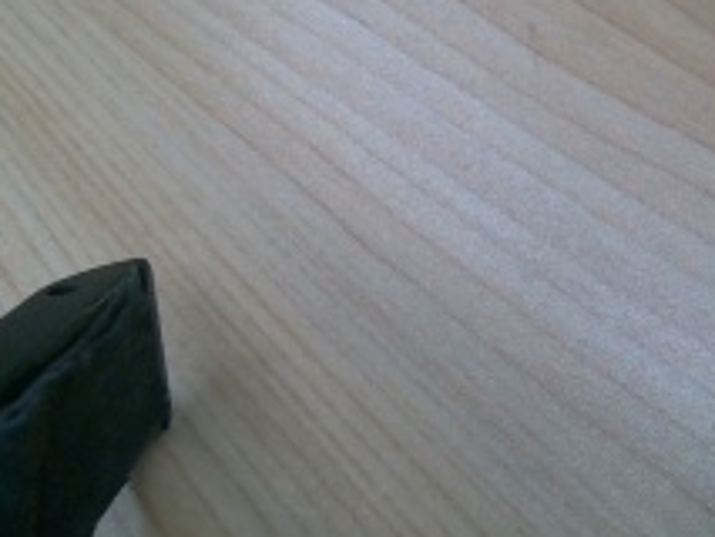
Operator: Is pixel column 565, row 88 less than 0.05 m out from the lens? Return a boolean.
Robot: false
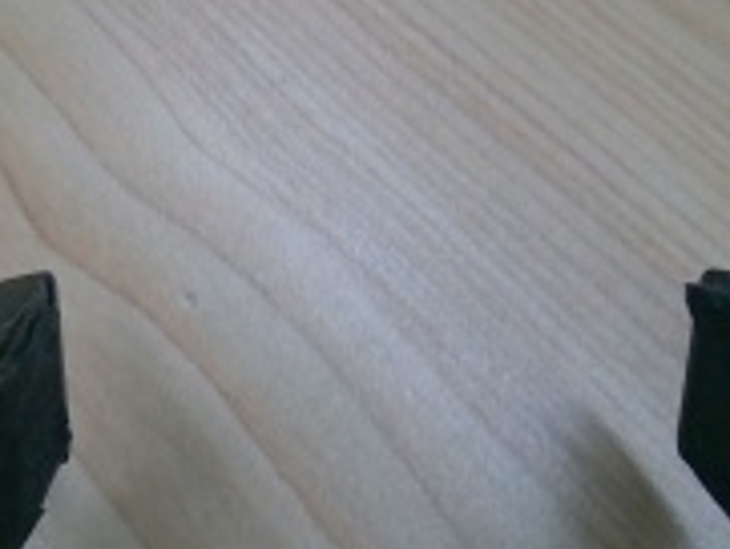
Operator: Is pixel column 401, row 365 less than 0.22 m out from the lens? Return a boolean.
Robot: true
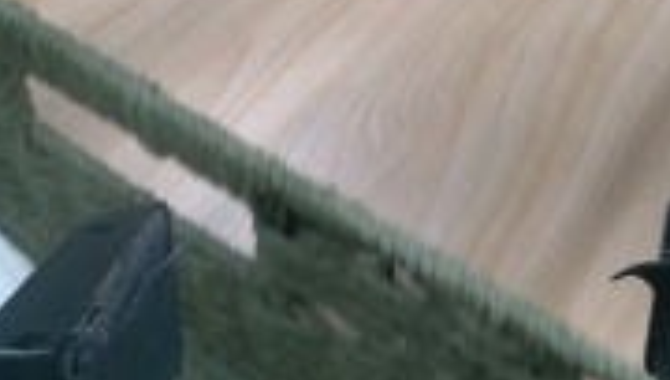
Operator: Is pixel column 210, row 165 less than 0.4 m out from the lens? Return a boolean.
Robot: true
